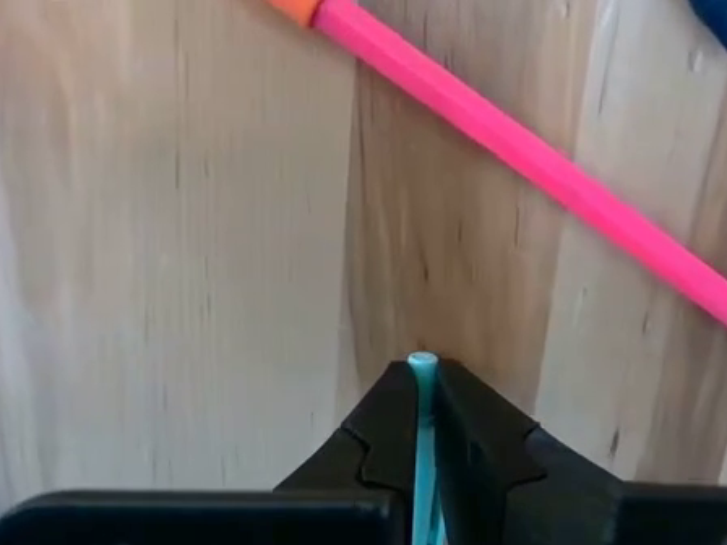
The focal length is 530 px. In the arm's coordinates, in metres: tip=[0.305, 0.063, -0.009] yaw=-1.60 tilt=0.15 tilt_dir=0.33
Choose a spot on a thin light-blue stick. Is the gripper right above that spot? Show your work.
Thin light-blue stick: at (422, 377)
Going straight down, the gripper lands at: (428, 381)
Gap right in the picture ≈ -0.001 m
Gap up in the picture ≈ 0.005 m
Picture right, in the arm's axes = (cos(yaw), sin(yaw)) = (cos(-1.60), sin(-1.60)) = (-0.029, -1.000)
Picture up, in the arm's axes = (-sin(yaw), cos(yaw)) = (1.000, -0.029)
Move = gap right * picture right + gap up * picture up = -0.001 * (-0.029, -1.000) + 0.005 * (1.000, -0.029) = (0.005, 0.001) m
Target = tip + move = (0.305, 0.063) + (0.005, 0.001) = (0.310, 0.064) m
Length of the move = sqrt(0.005^2 + 0.001^2) = 0.005 m
Lined up (within 0.02 m)? 0.005 < 0.02, so yes
